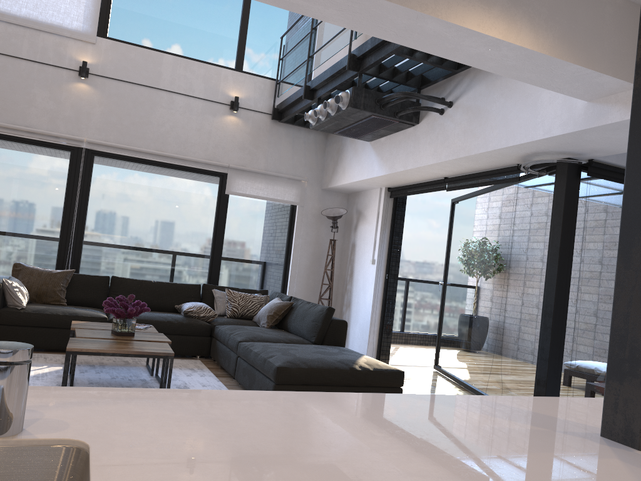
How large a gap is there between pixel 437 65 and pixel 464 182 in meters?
1.16

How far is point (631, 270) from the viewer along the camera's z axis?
1.23 m

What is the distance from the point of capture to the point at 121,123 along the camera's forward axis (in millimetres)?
6292

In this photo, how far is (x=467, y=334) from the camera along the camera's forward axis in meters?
5.78

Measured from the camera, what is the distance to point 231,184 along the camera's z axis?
267 inches

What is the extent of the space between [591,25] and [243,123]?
4587mm

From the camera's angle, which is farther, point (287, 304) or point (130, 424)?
point (287, 304)

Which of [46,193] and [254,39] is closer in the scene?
[46,193]

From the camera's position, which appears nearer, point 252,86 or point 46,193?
point 46,193

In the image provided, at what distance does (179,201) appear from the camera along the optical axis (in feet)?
21.8

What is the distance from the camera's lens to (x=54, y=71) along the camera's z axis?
6.02 m

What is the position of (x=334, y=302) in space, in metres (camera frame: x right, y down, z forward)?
(0.19, 0.71, 7.35)

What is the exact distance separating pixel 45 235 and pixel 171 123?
1.87 meters

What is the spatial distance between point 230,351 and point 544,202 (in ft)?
9.51

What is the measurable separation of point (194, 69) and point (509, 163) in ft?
12.9

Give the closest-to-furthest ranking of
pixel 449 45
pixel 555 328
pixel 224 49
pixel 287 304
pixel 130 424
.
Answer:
pixel 130 424 < pixel 449 45 < pixel 555 328 < pixel 287 304 < pixel 224 49

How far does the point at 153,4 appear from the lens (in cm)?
648

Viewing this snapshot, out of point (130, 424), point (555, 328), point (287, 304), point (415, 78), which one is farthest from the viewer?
point (287, 304)

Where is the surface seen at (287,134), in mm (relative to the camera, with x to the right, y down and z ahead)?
(-418, -1459, 7066)

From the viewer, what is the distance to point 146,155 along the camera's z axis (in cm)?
638

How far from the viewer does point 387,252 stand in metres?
6.51

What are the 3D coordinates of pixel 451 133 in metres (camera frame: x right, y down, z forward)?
(1.11, -0.98, 4.72)

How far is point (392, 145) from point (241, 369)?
2.71 metres
